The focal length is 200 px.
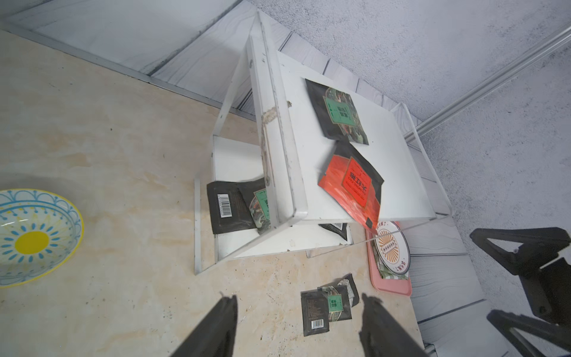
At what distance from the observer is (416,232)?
0.791m

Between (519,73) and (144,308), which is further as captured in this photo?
(519,73)

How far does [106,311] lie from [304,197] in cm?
38.2

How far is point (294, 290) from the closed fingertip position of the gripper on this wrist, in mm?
437

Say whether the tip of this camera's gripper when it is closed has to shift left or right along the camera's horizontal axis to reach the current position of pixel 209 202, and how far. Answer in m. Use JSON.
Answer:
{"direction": "left", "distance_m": 0.123}

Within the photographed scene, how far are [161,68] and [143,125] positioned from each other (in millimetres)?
144

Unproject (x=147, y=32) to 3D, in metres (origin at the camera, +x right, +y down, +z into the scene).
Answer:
(-0.290, -0.294, 0.400)

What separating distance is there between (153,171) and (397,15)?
25.08 inches

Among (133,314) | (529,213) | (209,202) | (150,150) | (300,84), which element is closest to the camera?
(300,84)

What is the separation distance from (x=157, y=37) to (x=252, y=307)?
56.3cm

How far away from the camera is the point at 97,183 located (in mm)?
359

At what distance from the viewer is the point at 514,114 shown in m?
0.614

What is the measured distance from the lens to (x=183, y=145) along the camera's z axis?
1.547 feet

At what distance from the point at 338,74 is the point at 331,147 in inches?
18.44

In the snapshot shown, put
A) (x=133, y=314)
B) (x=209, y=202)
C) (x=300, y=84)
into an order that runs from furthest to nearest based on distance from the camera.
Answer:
(x=133, y=314), (x=209, y=202), (x=300, y=84)

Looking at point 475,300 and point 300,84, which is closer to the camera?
point 300,84

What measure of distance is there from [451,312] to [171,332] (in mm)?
829

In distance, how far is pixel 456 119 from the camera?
0.737m

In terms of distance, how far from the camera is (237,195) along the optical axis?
0.322 metres

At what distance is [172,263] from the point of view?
37.7 centimetres

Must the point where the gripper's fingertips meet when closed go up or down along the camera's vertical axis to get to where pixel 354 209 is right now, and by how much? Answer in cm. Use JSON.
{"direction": "up", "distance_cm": 3.2}

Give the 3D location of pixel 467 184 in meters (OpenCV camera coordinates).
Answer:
(0.599, -0.017, 0.687)

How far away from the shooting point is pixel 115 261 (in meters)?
0.336

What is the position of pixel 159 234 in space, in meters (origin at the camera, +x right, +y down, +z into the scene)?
(-0.255, 0.082, 0.383)

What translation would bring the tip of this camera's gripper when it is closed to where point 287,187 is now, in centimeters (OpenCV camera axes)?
(-0.4, -5.2, 5.0)

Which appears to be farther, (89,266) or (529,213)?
(529,213)

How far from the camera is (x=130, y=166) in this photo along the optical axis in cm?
39.6
